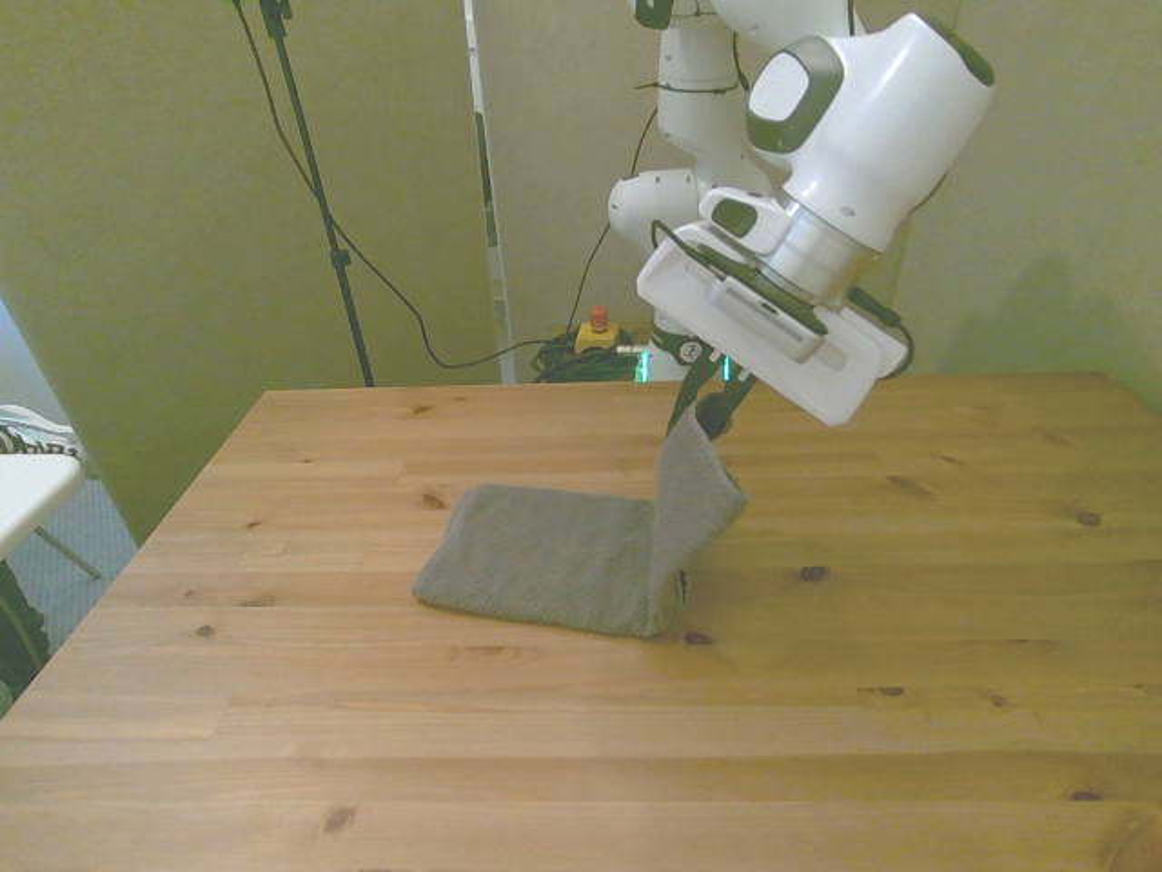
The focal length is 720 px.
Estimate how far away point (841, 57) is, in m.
0.50
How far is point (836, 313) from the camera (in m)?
0.53
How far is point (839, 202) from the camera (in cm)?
48.1
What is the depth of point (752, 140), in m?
0.56
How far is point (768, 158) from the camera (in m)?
0.55
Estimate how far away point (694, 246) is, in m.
0.55
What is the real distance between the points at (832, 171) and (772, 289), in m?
0.09
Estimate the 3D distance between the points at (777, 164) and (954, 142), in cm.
13.4
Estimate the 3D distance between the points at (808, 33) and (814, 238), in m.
0.29
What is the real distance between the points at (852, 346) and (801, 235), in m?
0.09
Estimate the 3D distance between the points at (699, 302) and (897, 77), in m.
0.20
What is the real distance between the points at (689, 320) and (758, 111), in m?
0.16
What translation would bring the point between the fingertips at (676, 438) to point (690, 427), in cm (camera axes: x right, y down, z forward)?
1.0, -0.9, -2.1
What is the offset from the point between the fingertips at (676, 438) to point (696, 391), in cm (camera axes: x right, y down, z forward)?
1.2, -3.9, -3.4
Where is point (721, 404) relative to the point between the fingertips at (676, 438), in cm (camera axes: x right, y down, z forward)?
3.2, -2.9, -3.8
